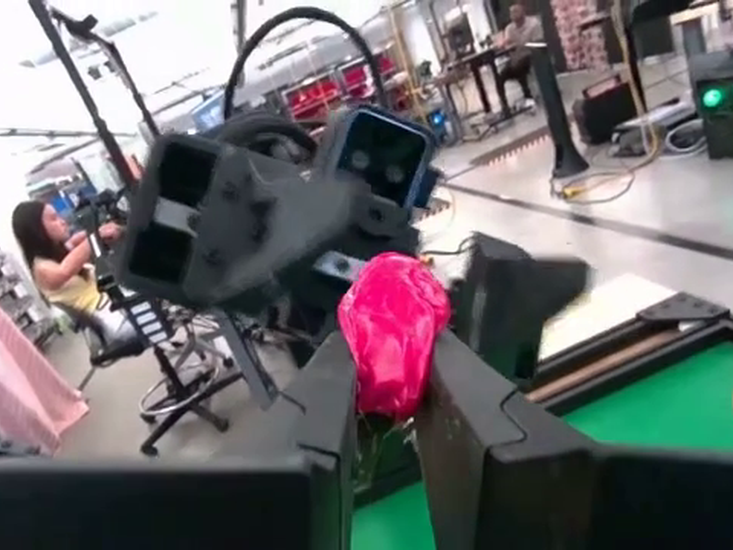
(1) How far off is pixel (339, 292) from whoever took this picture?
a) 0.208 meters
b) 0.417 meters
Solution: a) 0.208 meters
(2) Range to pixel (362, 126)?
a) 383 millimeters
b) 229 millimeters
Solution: b) 229 millimeters
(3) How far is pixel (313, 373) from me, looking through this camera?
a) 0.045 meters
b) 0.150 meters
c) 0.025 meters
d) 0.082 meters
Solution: d) 0.082 meters
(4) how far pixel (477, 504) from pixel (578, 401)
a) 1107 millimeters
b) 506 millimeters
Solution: b) 506 millimeters
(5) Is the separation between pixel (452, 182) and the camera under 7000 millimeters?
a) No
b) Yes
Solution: b) Yes
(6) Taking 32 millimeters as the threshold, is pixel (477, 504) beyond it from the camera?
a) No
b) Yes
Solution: b) Yes
